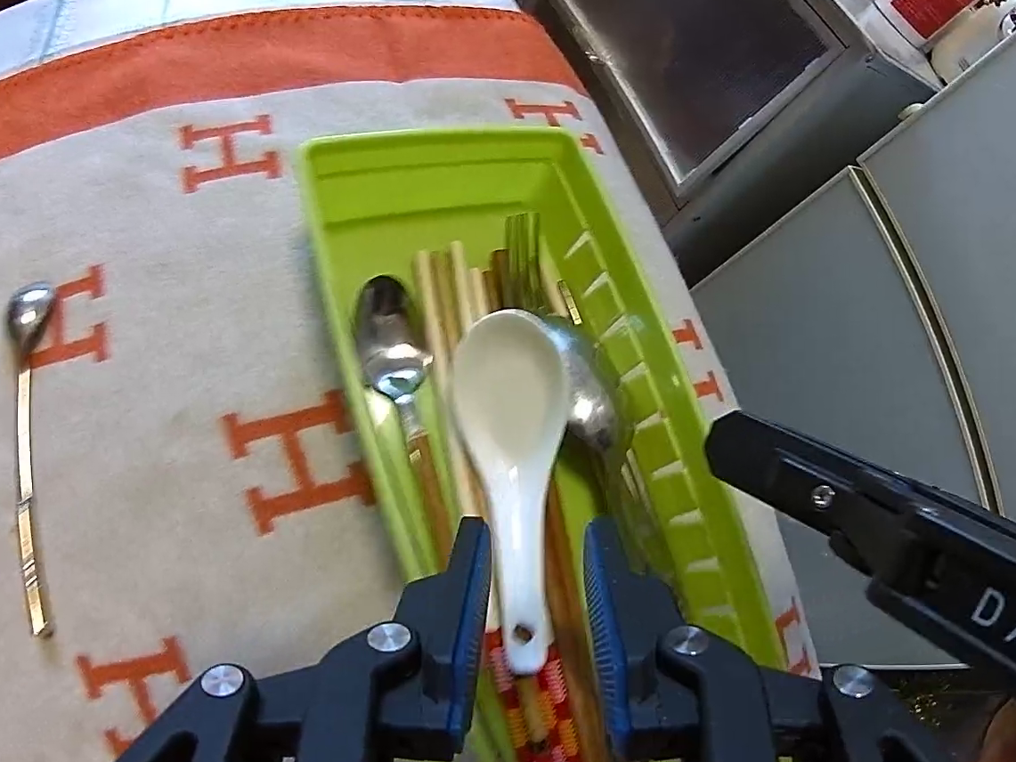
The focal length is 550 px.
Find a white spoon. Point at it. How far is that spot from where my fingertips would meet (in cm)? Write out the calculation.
Where the fingertips would meet: at (527, 540), depth ≈ 13.1 cm
White spoon: at (509, 375), depth ≈ 18.6 cm
Forward = object depth - fingertip depth = 18.6 - 13.1 = 5.5 cm
Right of the fingertips ≈ -0.6 cm
Down from the fingertips ≈ -4.2 cm
Straight-line distance = sqrt(forward^2 + right^2 + down^2) = sqrt(5.5^2 + (-0.6)^2 + (-4.2)^2) = 6.9 cm
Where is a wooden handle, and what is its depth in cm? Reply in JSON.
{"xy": [420, 455], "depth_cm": 18.7}
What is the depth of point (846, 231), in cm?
47.1
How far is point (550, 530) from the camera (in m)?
0.193
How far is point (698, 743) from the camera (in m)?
0.066
